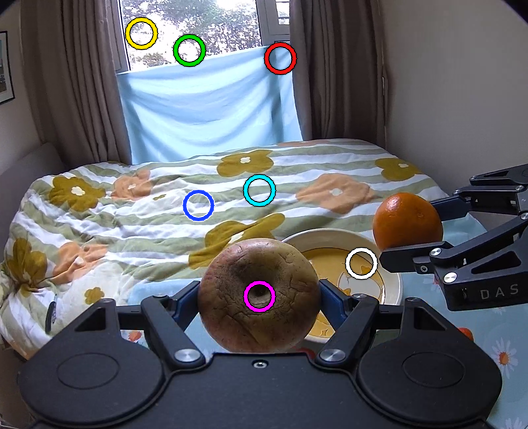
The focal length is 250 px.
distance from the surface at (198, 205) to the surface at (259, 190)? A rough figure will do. 242 mm.
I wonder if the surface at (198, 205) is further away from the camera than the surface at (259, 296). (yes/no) Yes.
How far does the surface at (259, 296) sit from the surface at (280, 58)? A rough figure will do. 1562 mm.
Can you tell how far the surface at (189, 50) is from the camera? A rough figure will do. 1182 mm.
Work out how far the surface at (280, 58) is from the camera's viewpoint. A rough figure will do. 1245 mm.
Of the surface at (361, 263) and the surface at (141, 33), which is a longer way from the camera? The surface at (141, 33).
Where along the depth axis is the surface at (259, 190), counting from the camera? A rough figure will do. 938 mm.
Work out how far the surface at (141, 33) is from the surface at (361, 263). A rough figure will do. 1717 mm.
